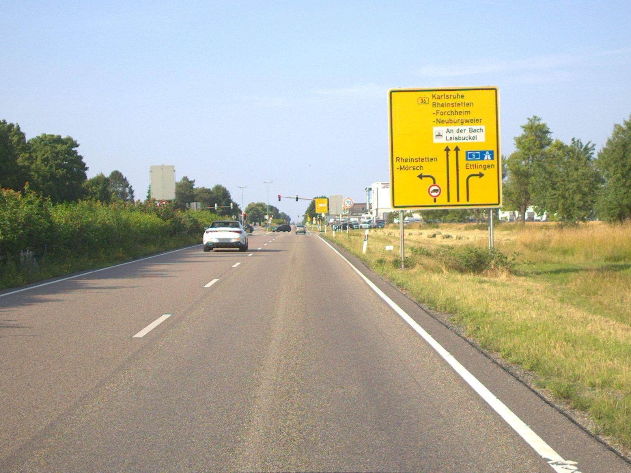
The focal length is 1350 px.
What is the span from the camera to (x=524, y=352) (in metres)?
14.9

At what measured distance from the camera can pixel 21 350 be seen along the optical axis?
1507 cm

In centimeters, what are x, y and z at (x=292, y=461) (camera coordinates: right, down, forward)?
(-14, 139, 840)

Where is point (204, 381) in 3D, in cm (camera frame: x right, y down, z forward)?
(-102, 132, 1238)

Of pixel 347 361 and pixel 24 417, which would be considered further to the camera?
pixel 347 361

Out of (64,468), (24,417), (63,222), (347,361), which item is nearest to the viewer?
(64,468)

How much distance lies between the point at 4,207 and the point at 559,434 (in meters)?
23.3

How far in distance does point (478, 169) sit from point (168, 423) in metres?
27.3

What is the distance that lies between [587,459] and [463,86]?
94.4 feet

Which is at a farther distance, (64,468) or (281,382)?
(281,382)

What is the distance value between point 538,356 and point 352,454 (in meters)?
6.04

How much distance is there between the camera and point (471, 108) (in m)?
36.5

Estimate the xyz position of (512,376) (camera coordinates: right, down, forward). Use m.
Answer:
(1.88, 1.33, 12.91)

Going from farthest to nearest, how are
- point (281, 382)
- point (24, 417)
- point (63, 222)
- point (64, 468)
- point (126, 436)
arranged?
point (63, 222)
point (281, 382)
point (24, 417)
point (126, 436)
point (64, 468)

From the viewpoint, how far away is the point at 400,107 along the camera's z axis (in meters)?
36.5

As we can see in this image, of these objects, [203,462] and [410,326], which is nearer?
[203,462]

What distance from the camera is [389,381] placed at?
41.1ft

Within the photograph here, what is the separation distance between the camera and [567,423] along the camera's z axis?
992 cm

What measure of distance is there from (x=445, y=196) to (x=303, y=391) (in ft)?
82.3

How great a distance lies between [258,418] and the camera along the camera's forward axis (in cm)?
1013

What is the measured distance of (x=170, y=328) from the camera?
17.8 m

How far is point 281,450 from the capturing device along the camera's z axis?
8809 millimetres

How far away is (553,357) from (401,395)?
382 centimetres
